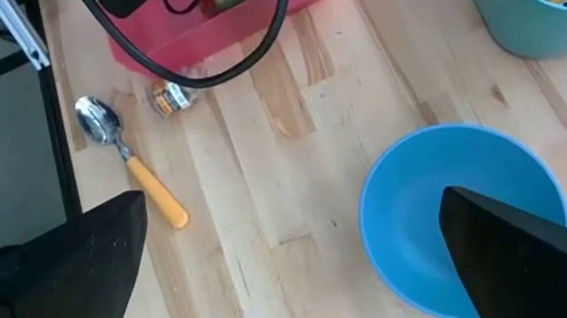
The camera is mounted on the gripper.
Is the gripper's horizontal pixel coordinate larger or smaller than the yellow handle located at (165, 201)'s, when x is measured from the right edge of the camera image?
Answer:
smaller
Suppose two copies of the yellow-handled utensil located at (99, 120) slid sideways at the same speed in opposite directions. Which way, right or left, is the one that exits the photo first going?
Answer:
left
